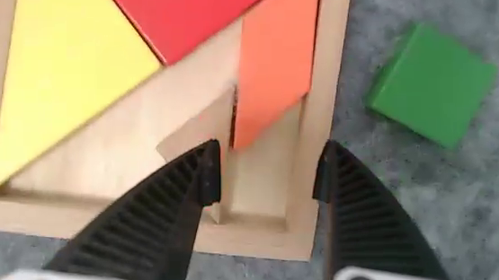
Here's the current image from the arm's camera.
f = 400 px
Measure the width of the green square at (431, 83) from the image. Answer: 3.8 centimeters
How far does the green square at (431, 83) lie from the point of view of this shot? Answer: 15.0 centimeters
